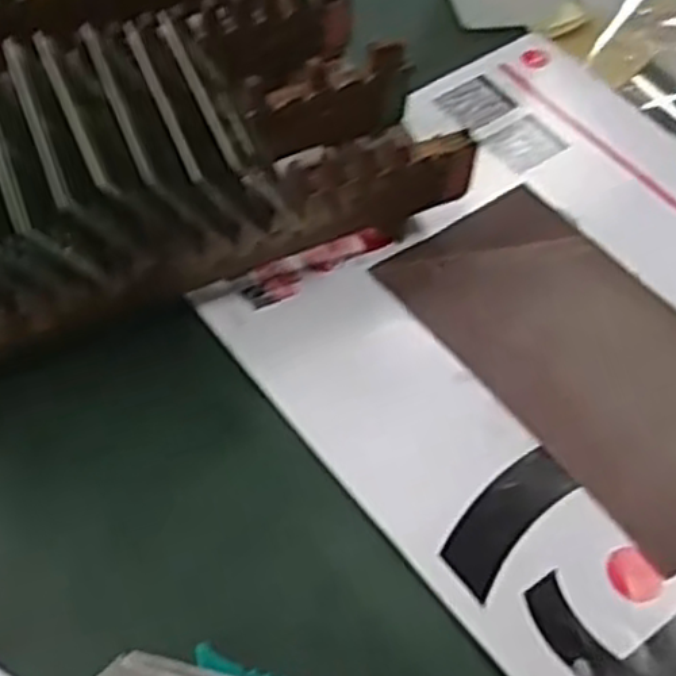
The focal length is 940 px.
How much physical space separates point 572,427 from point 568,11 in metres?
0.257

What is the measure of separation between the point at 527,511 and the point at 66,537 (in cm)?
16.3

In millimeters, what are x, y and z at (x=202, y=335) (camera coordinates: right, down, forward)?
(-54, 0, 370)

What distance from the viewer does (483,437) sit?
35.3 centimetres

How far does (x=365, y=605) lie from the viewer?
12.31 inches

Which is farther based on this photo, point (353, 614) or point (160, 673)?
point (353, 614)

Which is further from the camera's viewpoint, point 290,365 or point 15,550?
point 290,365

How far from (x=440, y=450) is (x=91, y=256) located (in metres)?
0.144

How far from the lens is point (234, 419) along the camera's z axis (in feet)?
1.155

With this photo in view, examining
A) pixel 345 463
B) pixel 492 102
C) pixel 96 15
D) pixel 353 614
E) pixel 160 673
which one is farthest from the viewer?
pixel 492 102

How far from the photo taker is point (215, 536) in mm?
323

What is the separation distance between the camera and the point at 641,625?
0.320 m

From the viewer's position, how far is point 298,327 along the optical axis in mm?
375

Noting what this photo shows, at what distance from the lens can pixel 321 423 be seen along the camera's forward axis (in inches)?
13.91

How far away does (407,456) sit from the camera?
1.142ft

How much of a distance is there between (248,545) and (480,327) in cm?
12.8

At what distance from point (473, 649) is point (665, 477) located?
0.321 feet

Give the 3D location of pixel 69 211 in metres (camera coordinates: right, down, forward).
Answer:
(-0.085, -0.040, 0.292)

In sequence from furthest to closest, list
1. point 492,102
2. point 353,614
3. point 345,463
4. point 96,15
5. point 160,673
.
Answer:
1. point 492,102
2. point 96,15
3. point 345,463
4. point 353,614
5. point 160,673

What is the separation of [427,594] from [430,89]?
25.4 centimetres

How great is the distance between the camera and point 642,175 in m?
0.445

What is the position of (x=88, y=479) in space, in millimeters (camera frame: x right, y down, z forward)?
(-90, 51, 330)
